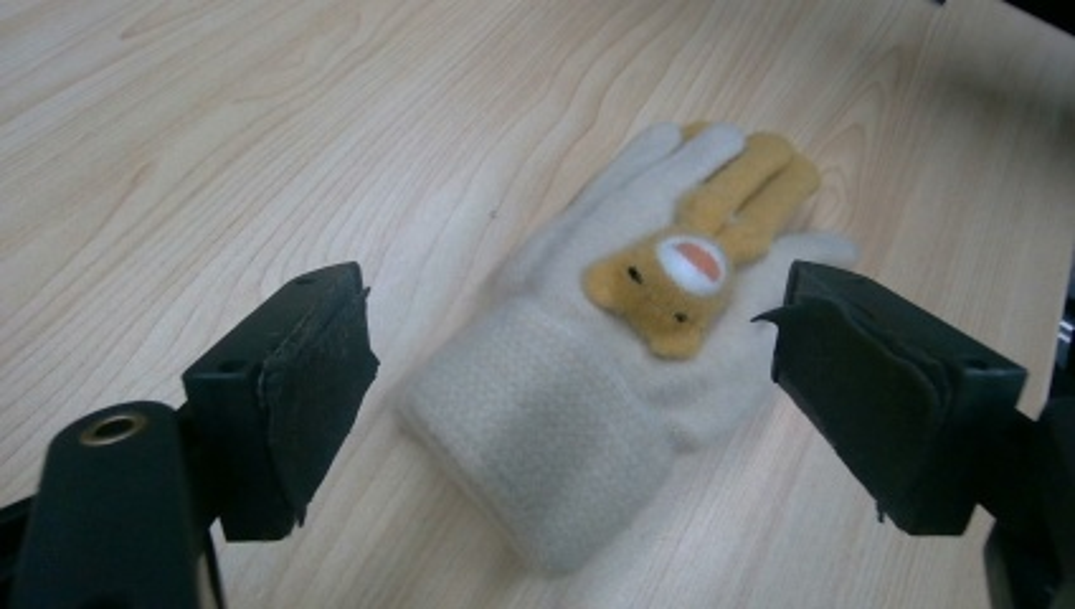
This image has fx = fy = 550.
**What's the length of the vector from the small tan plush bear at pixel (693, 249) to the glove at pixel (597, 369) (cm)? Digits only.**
4.5

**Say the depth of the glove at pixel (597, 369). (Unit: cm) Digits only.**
16.0

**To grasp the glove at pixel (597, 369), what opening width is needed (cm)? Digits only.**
9.4

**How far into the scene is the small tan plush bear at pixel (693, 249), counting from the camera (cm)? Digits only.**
16.3

